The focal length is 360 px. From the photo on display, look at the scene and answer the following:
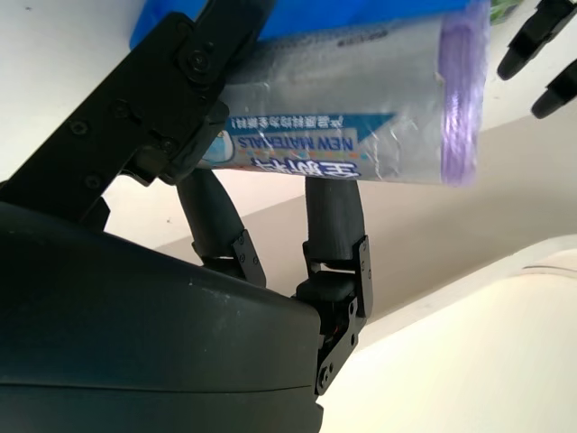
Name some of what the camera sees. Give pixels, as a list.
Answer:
- roll (343, 98)

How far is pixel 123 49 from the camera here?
204 millimetres

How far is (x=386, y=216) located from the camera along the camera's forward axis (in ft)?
1.863

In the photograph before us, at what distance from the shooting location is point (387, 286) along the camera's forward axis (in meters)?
0.543
